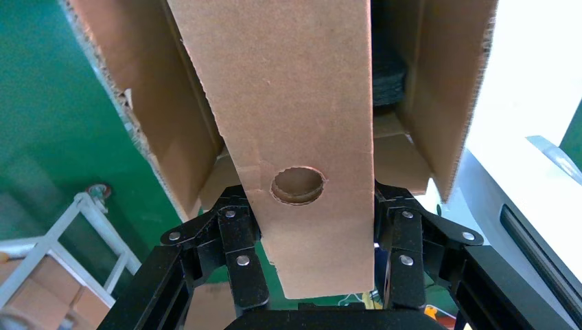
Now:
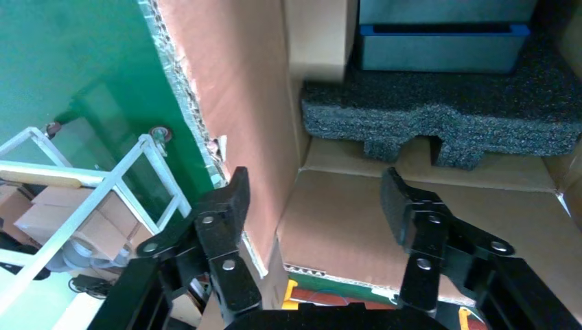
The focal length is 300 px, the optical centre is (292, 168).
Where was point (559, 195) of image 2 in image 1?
[407, 134]
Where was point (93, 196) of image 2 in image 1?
[24, 265]
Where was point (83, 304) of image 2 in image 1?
out of view
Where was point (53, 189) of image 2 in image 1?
out of view
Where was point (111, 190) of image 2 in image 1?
[46, 254]
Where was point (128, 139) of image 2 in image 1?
[63, 206]
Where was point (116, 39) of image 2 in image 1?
[39, 103]
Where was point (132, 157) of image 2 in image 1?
[68, 217]
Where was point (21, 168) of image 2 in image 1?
out of view
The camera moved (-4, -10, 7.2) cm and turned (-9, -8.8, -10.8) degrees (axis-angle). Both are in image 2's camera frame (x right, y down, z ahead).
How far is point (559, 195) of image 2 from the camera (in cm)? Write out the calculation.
In image 1: (407, 134)
Lens distortion: small
Corrected for the turn = (407, 134) rotated by (9, 8.8, 10.8) degrees = (477, 110)
Shift in y = 110 - 195 = -85 px
Pixels from centre = 110 - 168 = -58 px
Depth = (focal length * move down - pixels from centre * move ahead) / shift = (300 * (-10) - (-58) * 7.2) / (-85) = (-3000 - (-417.6)) / (-85) = -2582.4 / (-85) = 30.4 cm
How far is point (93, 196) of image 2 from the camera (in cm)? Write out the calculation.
In image 1: (24, 265)
Lens distortion: small
Corrected for the turn = (24, 265) rotated by (9, 8.8, 10.8) degrees = (95, 167)
Shift in y = 167 - 196 = -29 px
Pixels from centre = 167 - 168 = -1 px
Depth = (focal length * move down - pixels from centre * move ahead) / shift = (300 * (-10) - (-1) * 7.2) / (-29) = (-3000 - (-7.2)) / (-29) = -2992.8 / (-29) = 103.2 cm
